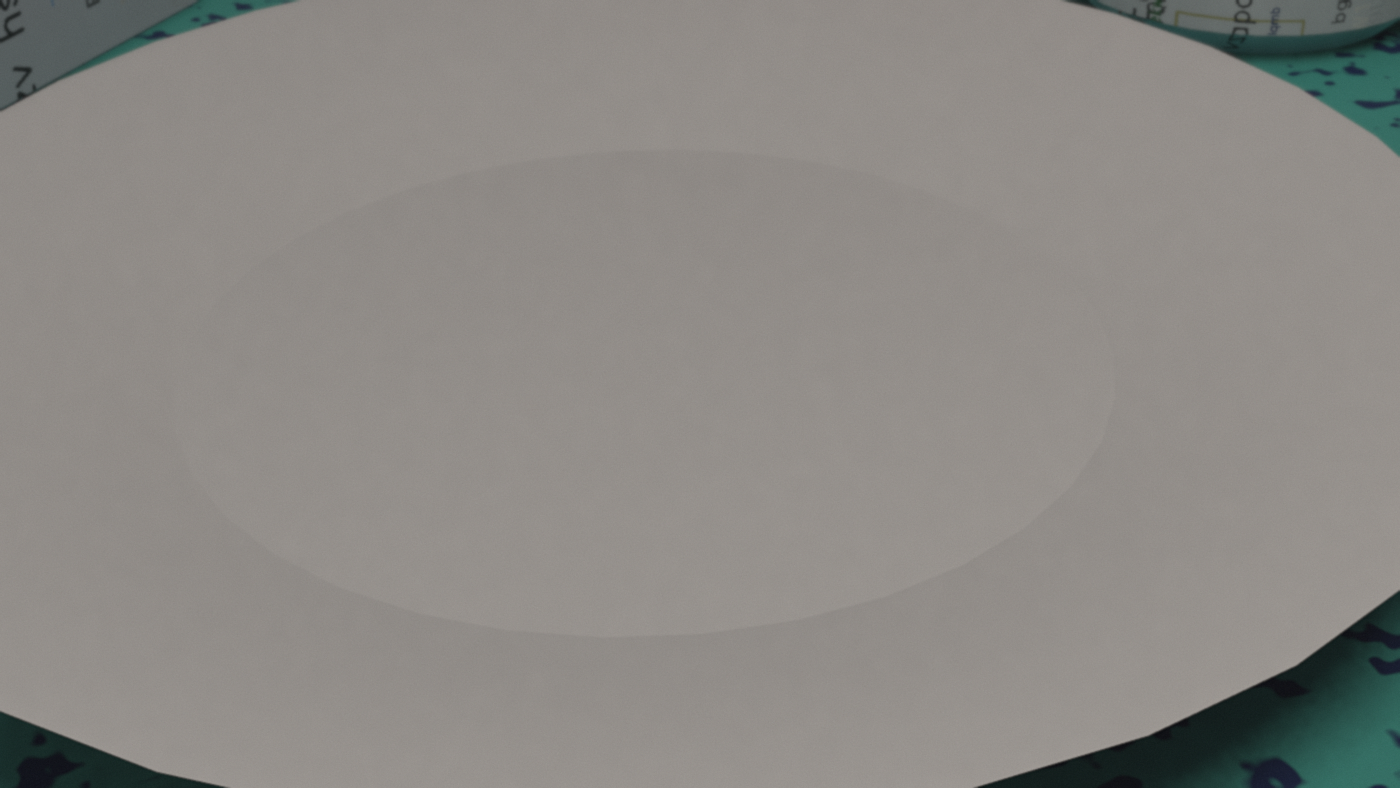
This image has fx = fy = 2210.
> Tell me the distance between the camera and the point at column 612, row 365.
~30 centimeters
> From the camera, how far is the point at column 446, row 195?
~34 centimeters
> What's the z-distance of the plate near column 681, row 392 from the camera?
~29 centimeters
